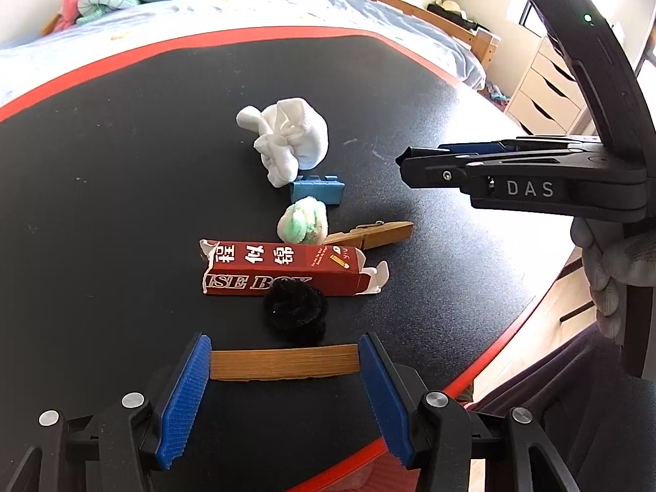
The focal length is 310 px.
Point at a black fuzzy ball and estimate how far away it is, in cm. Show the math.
Position in the image: (296, 306)
Endpoints: (264, 309), (325, 314)
Size in the image = √((325 − 264)² + (314 − 309)²) = 61 px
Physical size ≈ 2.7 cm
Distance from the camera = focal length × physical size ÷ size in the image = 310 × 2.7 ÷ 61 = 13.7 cm
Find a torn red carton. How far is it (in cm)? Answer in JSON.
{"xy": [238, 268], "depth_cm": 14.1}
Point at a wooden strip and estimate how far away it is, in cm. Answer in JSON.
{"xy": [329, 360], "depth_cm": 12.5}
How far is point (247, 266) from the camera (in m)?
0.142
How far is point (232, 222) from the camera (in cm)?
17.3
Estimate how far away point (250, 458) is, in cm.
11.1
